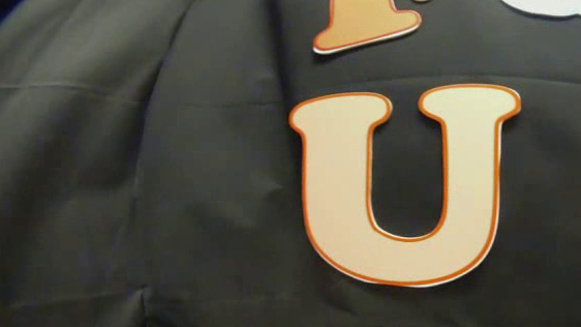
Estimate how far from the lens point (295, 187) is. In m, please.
0.601 metres

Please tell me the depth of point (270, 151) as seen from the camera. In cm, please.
62.0 centimetres

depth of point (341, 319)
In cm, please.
47.6 centimetres

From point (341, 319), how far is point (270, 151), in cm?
35.9 centimetres

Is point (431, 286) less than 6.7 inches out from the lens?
No

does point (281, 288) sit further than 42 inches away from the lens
No

